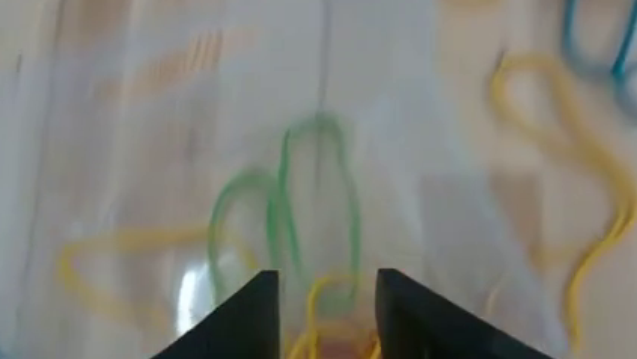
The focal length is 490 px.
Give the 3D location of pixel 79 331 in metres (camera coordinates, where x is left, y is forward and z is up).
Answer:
(0.095, 0.185, -0.060)

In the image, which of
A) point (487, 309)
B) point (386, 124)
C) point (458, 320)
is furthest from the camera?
point (386, 124)

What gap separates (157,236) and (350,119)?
0.094 m

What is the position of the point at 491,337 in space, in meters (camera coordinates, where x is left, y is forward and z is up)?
(-0.026, 0.073, -0.024)

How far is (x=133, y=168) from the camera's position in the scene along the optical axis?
0.203 m

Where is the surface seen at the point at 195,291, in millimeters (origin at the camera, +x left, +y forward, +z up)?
(49, 189, -45)

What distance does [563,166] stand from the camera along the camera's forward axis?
0.204 meters

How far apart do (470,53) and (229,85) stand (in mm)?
105

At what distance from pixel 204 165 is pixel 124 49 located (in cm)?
6.8

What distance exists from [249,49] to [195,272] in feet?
0.330

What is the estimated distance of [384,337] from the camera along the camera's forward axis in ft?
0.320

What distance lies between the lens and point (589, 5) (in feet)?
0.735

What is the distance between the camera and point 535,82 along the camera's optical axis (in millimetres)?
214

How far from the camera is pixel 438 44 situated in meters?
0.219

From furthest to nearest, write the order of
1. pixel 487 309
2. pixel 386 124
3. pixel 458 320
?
1. pixel 386 124
2. pixel 487 309
3. pixel 458 320

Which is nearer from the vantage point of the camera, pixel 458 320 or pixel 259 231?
pixel 458 320

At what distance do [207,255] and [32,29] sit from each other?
13.7 cm

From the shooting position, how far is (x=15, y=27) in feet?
0.731

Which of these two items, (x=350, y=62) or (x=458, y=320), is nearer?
(x=458, y=320)

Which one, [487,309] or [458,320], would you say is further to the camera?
[487,309]

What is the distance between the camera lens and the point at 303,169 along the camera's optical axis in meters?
0.203

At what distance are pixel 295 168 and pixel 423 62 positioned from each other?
0.072 meters

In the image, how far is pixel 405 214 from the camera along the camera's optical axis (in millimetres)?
198
